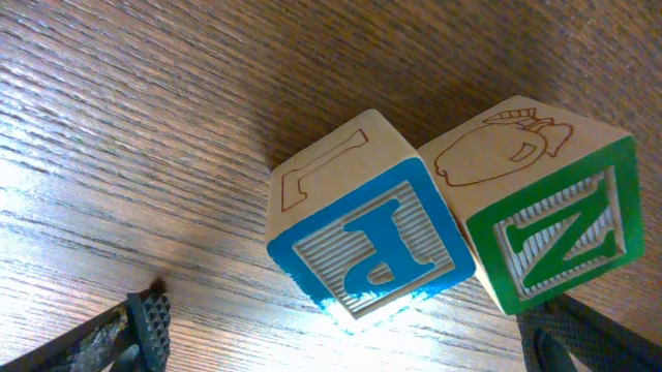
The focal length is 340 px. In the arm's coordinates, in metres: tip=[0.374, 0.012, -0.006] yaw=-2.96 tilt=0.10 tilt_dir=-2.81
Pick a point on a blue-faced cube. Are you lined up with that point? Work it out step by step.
Blue-faced cube: pixel (372, 253)
Spot straight below the gripper: (325, 287)
Offset right in the picture ≈ 0.007 m
Offset up in the picture ≈ 0.035 m
Picture right, in the arm's axes = (cos(yaw), sin(yaw)) = (cos(-2.96), sin(-2.96)) = (-0.984, -0.181)
Picture up, in the arm's axes = (-sin(yaw), cos(yaw)) = (0.181, -0.984)
Move = offset right × picture right + offset up × picture up = 0.007 × (-0.984, -0.181) + 0.035 × (0.181, -0.984) = (-0.001, -0.036) m
Target = tip + move = (0.374, 0.012) + (-0.001, -0.036) = (0.373, -0.024) m
Length of the move = √((-0.001)² + (-0.036)²) = 0.036 m
Lined up (within 0.02 m)? 0.036 ≥ 0.02, so no
